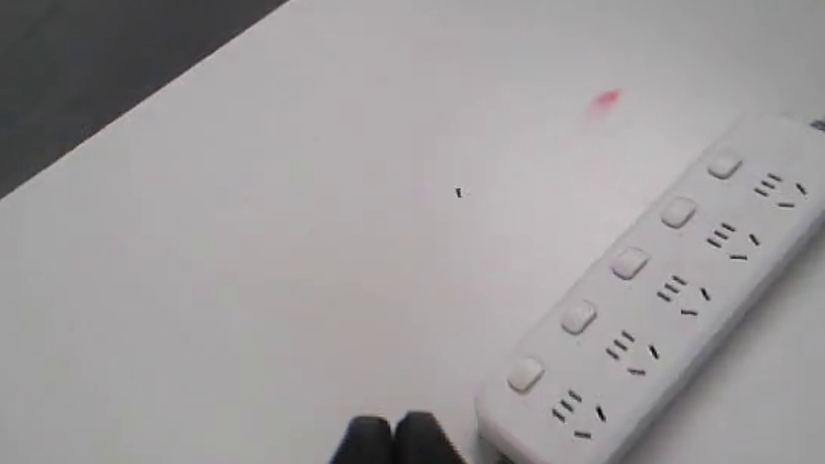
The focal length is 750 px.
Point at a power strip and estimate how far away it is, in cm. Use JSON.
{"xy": [672, 293], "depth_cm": 38.8}
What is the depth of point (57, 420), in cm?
46.9
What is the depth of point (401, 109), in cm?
55.3
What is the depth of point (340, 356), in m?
0.449
